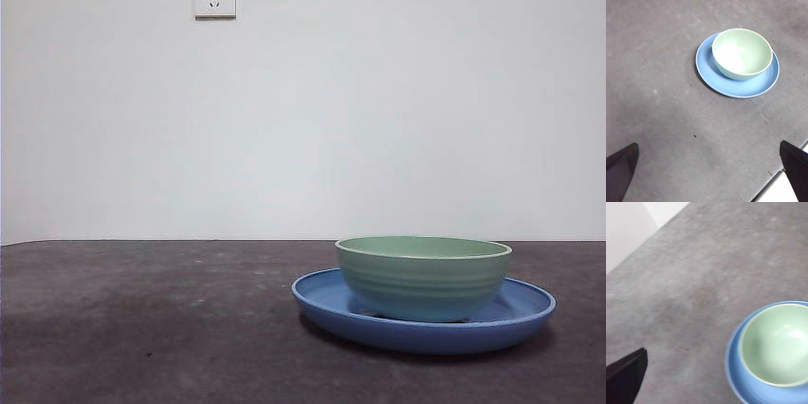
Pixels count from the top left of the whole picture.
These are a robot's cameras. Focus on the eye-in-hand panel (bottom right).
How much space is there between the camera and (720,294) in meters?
0.537

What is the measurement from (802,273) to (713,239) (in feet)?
1.029

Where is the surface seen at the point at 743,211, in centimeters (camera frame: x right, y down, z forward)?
(11.5, -29.0, 73.5)

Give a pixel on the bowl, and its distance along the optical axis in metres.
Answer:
[785, 345], 0.388 metres

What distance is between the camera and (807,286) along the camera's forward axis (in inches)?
17.68

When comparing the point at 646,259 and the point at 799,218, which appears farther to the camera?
the point at 646,259

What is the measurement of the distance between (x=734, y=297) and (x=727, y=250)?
179 mm

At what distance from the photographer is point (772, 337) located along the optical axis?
0.400 m

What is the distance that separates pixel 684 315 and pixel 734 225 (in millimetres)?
339

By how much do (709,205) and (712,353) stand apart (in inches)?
24.21

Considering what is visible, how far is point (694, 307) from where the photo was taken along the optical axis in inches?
21.49

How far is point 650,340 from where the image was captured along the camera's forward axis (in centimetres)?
53.4

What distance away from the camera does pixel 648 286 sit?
0.675 meters

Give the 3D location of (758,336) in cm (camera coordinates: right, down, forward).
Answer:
(8.8, 5.7, 39.6)

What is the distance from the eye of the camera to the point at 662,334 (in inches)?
20.93

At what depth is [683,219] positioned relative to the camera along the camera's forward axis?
0.868 metres

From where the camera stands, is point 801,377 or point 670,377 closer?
point 801,377

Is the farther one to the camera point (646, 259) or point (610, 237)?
point (610, 237)
